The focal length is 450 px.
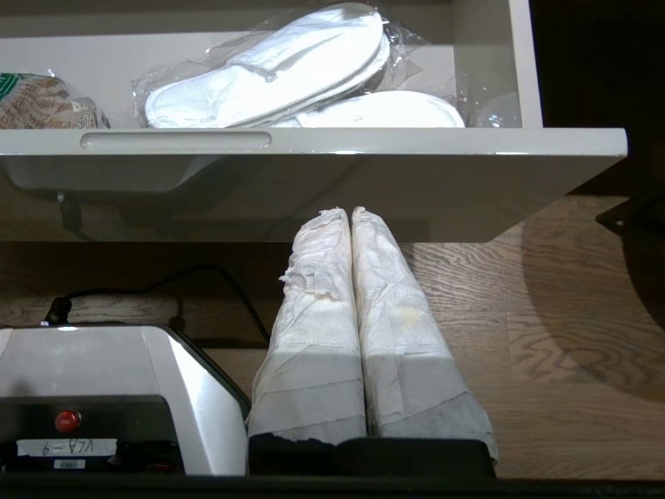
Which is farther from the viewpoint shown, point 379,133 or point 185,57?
point 185,57

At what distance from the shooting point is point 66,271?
84.0 cm

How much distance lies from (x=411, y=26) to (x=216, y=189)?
1.118 ft

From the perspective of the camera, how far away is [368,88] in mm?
478

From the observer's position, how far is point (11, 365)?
0.56m

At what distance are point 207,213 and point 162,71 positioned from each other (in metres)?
0.19

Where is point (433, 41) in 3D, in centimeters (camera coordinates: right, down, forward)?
(11.7, -24.0, 52.0)

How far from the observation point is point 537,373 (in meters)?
0.80

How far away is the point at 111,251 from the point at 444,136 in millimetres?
775

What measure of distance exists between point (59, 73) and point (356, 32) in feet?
1.15

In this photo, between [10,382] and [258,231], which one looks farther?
[10,382]

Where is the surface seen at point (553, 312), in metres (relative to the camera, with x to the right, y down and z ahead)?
(0.402, 0.115, 0.826)

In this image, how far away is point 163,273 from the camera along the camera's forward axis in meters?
0.84

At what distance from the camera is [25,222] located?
409 millimetres

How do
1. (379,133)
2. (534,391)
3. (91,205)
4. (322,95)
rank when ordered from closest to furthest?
(379,133)
(91,205)
(322,95)
(534,391)

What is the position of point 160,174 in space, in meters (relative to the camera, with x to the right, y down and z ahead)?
(-0.118, -0.051, 0.302)

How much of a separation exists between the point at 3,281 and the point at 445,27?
893mm

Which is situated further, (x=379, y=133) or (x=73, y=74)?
(x=73, y=74)

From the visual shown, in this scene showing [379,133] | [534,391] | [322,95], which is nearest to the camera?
[379,133]

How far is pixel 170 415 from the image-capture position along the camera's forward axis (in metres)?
0.56

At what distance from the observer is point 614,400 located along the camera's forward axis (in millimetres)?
804

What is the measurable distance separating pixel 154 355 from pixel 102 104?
31.6 centimetres

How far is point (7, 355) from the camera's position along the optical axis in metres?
0.57
